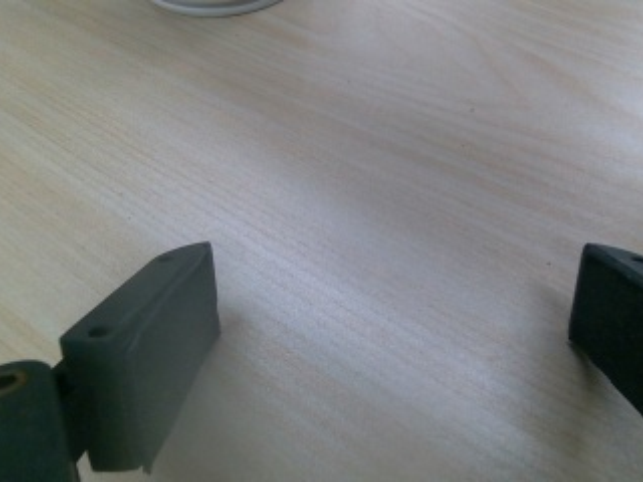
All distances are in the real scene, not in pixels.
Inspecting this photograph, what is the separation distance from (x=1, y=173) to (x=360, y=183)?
105mm

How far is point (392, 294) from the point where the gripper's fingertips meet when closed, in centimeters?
0.8

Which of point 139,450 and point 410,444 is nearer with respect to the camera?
point 139,450

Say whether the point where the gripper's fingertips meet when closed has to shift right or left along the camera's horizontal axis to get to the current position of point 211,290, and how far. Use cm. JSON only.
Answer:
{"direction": "left", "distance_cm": 3.9}

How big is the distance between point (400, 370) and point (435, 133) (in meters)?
0.071

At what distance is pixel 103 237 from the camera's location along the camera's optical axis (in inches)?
4.75

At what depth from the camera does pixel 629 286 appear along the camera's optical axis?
0.223 ft

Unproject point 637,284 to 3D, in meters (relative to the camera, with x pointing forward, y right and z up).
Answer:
(0.066, 0.051, -0.007)

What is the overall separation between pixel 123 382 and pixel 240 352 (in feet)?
0.135

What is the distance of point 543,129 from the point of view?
12.7 centimetres

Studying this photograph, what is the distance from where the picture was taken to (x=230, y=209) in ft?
0.401

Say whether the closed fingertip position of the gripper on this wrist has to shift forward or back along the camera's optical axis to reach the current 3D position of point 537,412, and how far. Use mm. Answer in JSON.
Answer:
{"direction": "back", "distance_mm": 20}

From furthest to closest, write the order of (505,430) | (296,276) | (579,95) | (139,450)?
(579,95), (296,276), (505,430), (139,450)

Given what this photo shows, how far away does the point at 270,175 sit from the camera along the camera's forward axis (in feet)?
0.415

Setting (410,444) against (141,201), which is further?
(141,201)

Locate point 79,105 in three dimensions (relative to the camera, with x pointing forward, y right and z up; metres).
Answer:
(0.145, -0.077, 0.043)

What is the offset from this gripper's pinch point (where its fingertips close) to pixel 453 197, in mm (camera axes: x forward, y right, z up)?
(7, 19, 18)

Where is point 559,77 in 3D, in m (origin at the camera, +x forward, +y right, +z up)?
(0.137, 0.078, 0.054)

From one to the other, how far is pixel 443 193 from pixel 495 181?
0.016 meters

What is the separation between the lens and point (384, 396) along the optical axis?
0.314 feet

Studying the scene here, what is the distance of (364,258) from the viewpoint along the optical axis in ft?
0.367

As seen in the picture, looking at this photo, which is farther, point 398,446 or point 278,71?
point 278,71

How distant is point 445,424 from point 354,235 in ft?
0.165

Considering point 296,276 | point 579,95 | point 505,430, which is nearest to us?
point 505,430

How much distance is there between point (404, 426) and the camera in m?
0.092

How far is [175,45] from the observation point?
0.156 meters
